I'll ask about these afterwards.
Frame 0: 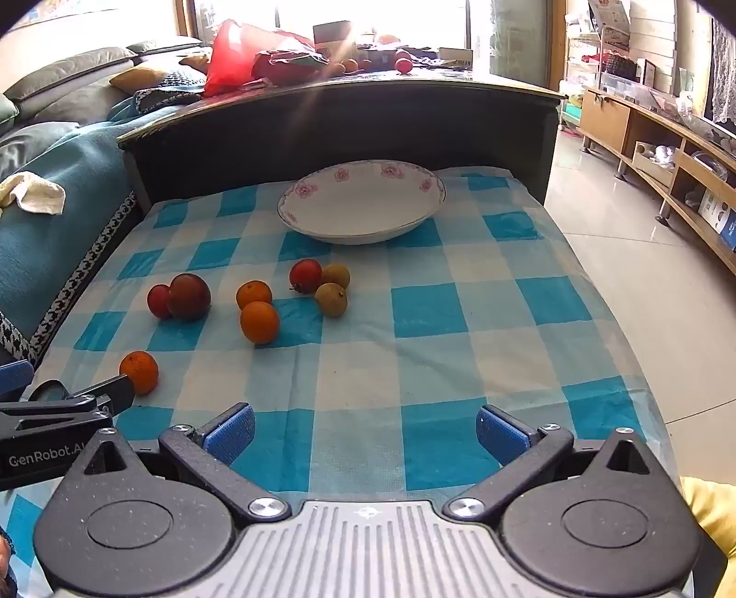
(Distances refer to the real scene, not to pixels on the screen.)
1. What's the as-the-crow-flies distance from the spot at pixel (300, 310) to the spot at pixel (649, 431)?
Straight line: 11.4 inches.
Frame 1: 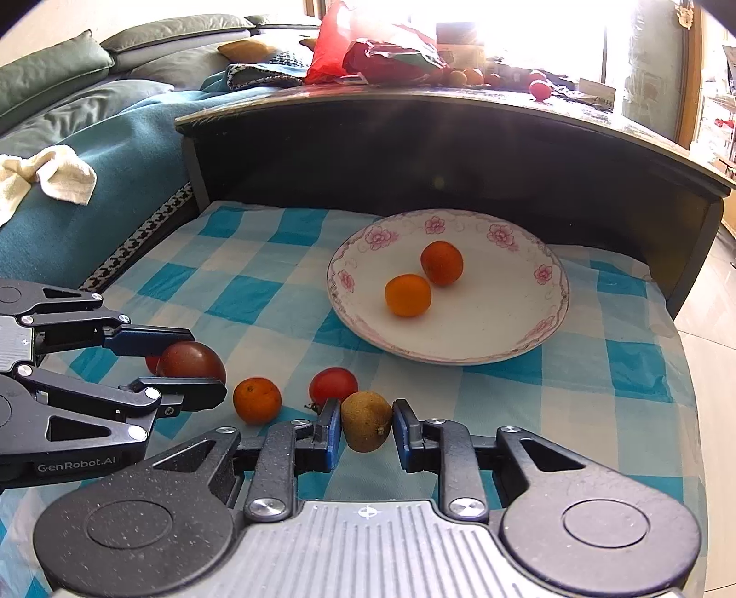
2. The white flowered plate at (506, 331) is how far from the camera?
The depth is 8.8 inches.
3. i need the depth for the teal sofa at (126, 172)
I'd estimate 12.1 inches.
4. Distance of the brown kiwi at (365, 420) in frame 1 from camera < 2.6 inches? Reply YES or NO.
NO
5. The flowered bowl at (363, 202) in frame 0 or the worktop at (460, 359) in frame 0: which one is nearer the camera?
Pretty sure it's the worktop.
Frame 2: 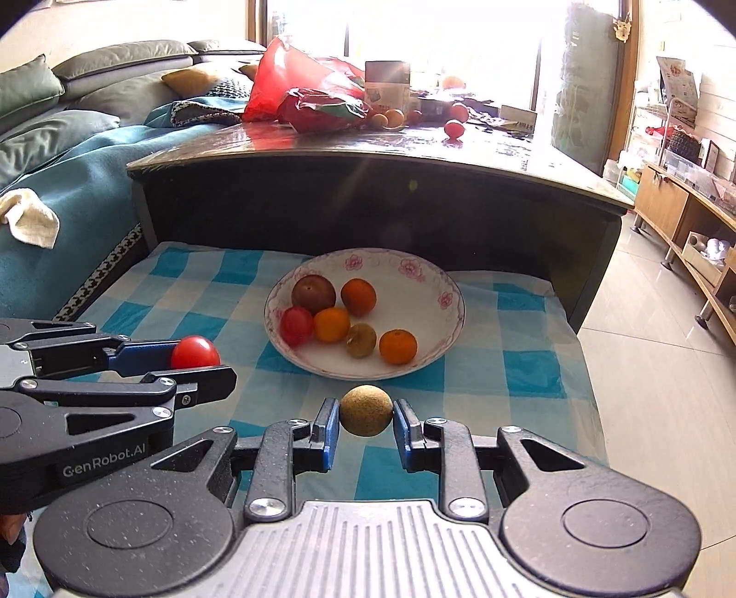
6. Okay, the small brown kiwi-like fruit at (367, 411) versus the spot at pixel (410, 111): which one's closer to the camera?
The small brown kiwi-like fruit at (367, 411) is closer to the camera.
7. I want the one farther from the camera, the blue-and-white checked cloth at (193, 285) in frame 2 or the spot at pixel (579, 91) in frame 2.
Looks like the spot at pixel (579, 91) in frame 2.
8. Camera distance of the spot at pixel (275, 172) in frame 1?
About 14.1 inches.
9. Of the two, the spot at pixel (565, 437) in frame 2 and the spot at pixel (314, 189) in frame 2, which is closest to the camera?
The spot at pixel (565, 437) in frame 2 is nearer.
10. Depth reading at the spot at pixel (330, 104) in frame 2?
About 14.4 inches.
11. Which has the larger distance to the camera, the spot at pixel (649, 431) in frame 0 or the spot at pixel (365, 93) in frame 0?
Looks like the spot at pixel (365, 93) in frame 0.
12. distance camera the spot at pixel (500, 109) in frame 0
Maybe 13.8 inches.
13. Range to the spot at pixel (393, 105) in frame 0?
Roughly 14.1 inches from the viewpoint.
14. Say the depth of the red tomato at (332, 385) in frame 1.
Depth: 7.6 inches.
